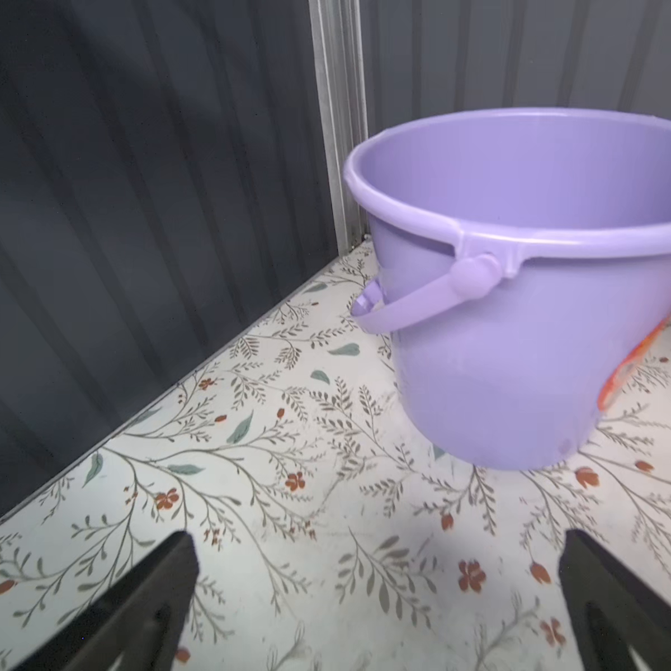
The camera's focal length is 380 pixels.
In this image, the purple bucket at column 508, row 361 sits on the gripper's right.
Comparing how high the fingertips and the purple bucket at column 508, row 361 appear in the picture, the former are lower.
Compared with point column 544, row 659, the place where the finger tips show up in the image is higher.
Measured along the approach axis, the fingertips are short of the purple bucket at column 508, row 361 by 4 in.
